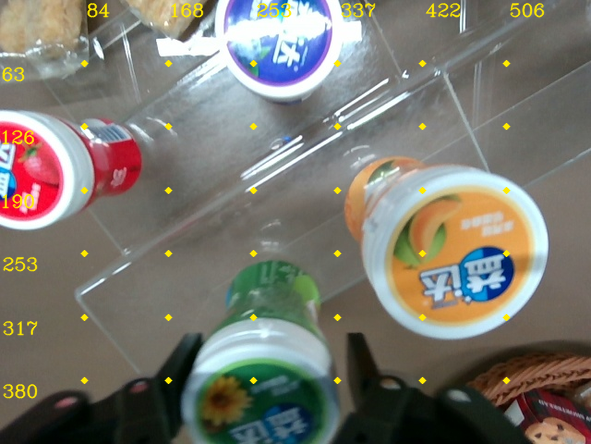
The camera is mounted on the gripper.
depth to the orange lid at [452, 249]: 10.6cm
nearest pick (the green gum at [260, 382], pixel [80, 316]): the green gum at [260, 382]
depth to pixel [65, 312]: 36.4cm
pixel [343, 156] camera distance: 18.4cm
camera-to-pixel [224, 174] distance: 33.0cm
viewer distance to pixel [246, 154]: 32.6cm
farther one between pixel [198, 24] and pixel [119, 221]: pixel [119, 221]
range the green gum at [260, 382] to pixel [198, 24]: 29.1cm
